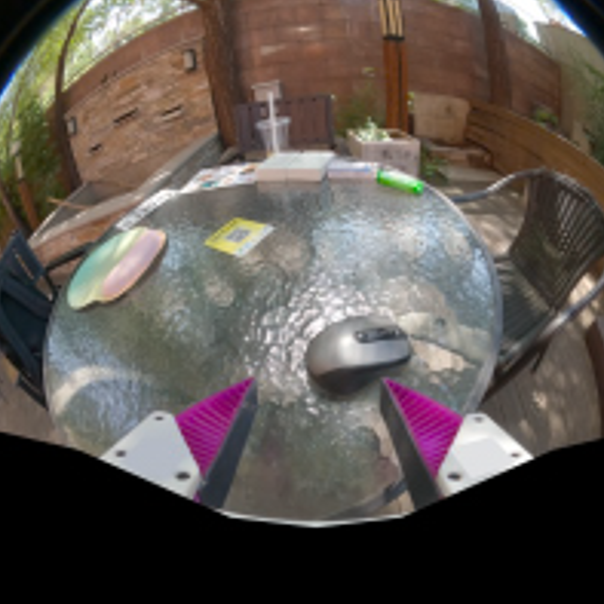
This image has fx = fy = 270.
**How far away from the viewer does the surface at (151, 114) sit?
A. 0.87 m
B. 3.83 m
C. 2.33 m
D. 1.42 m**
C.

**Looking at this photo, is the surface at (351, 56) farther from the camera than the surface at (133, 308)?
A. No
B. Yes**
B.

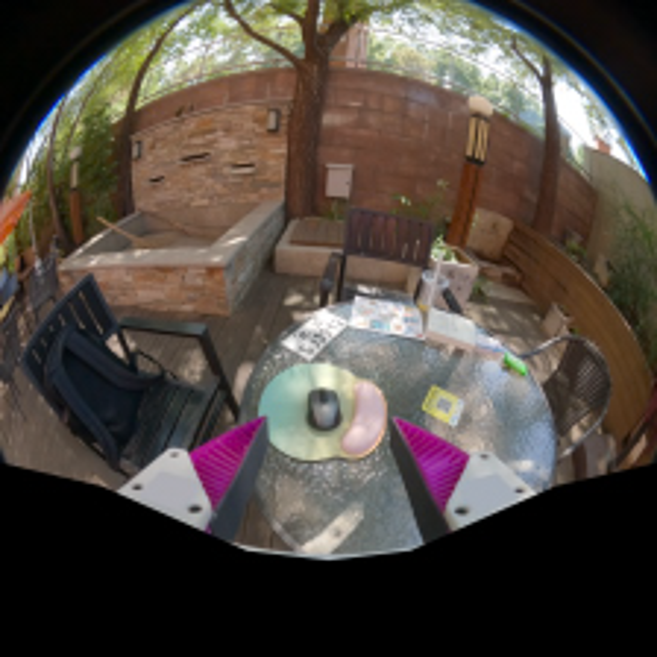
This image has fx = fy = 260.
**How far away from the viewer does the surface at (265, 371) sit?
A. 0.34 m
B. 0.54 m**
B.

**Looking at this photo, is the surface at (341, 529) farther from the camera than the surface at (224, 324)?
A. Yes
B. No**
B.

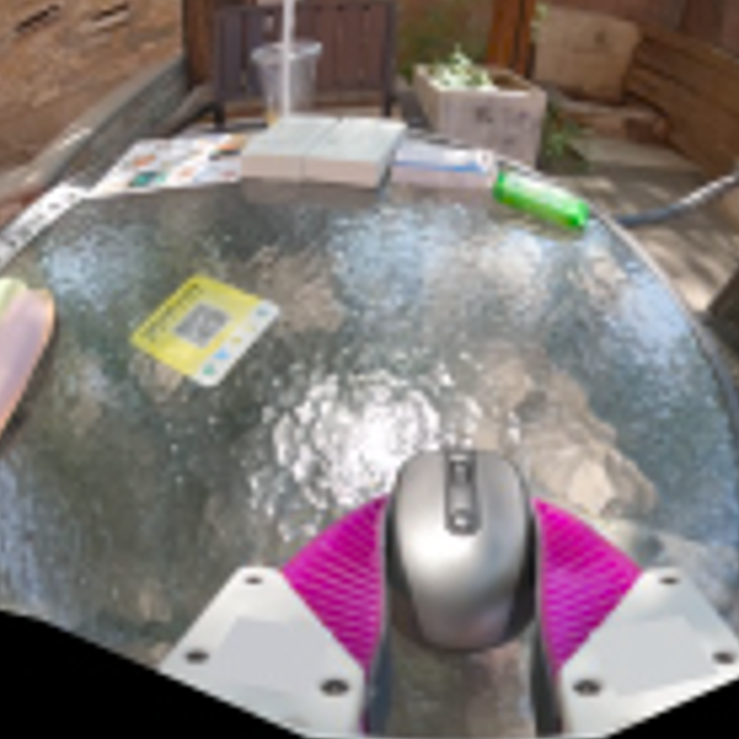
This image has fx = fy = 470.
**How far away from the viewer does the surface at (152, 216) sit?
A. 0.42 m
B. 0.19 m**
A.

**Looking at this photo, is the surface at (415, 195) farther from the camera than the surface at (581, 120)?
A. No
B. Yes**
A.

